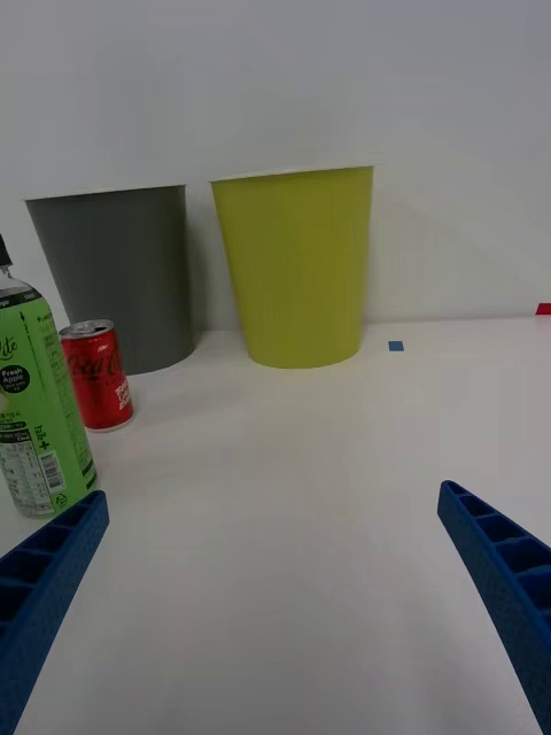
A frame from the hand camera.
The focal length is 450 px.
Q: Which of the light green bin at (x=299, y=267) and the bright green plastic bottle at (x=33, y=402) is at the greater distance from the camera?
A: light green bin
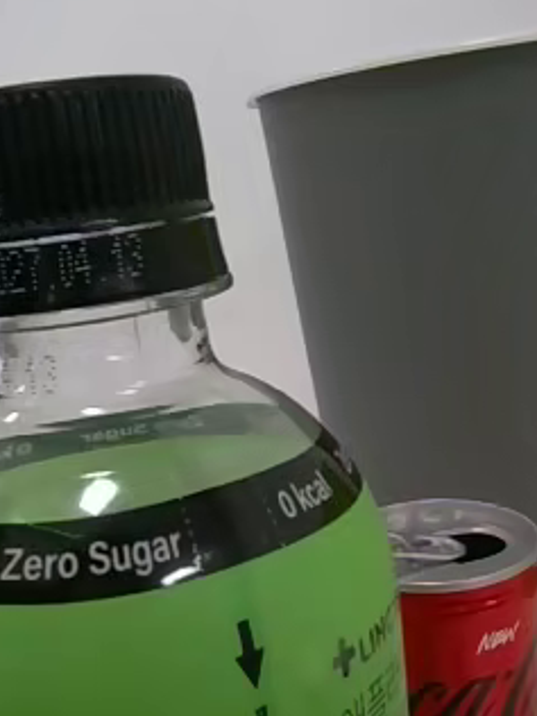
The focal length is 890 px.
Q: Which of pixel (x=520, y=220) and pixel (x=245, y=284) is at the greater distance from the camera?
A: pixel (x=245, y=284)
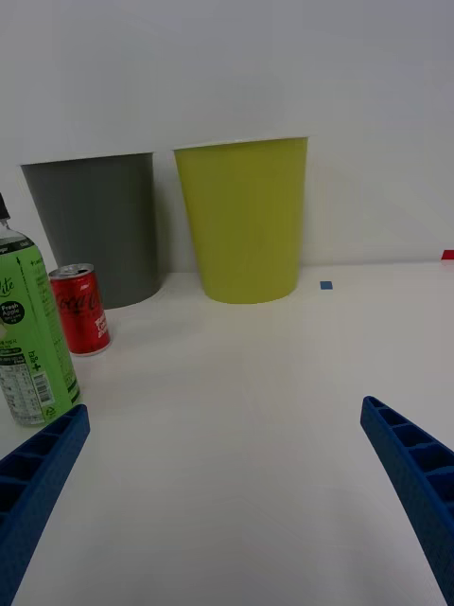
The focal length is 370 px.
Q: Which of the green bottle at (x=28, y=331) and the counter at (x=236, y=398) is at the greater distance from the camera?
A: counter
